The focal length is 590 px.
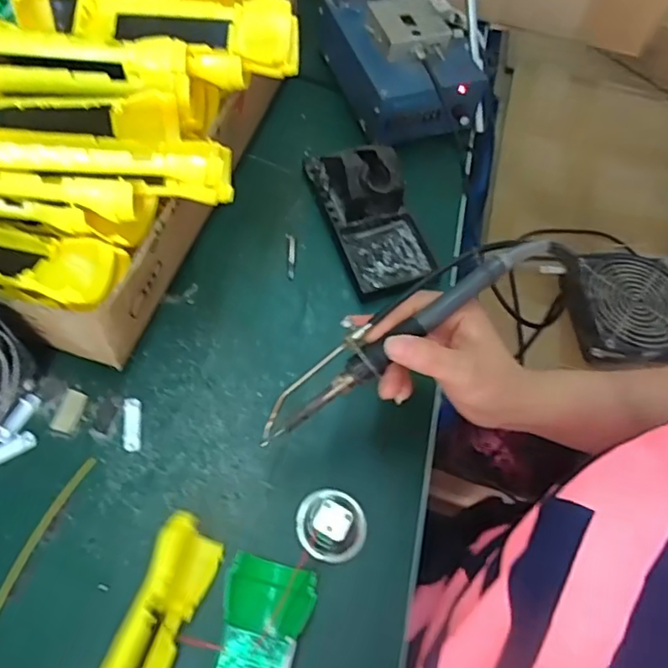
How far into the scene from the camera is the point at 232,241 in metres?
0.518

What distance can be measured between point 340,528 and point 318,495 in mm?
35

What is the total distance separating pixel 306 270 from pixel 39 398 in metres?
0.231

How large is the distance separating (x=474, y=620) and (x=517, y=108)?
77.3 centimetres

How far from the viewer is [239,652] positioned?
356 mm

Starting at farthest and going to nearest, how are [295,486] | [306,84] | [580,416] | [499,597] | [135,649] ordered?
[306,84]
[295,486]
[580,416]
[135,649]
[499,597]

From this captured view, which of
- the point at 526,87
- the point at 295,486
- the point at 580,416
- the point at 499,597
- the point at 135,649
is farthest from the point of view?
the point at 526,87

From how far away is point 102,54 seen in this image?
409 millimetres

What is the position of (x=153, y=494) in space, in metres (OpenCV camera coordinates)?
(-0.124, 0.108, 0.415)

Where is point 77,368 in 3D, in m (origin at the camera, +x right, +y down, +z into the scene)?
(-0.196, 0.025, 0.448)

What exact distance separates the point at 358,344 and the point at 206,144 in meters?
0.187

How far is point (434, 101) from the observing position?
54.4cm

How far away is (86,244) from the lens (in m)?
0.400

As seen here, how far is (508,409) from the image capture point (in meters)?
0.378

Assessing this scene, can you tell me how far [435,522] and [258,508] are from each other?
0.652 ft

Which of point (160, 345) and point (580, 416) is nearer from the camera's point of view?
point (580, 416)

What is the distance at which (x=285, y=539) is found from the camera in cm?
41.0

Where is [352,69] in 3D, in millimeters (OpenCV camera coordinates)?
(18, -268, 564)

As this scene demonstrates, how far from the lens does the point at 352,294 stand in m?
0.500

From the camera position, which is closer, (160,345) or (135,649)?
(135,649)

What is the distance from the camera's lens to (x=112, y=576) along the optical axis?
39.0cm

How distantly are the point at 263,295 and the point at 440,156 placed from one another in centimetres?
26.0

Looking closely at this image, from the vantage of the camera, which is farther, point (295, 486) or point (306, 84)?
point (306, 84)
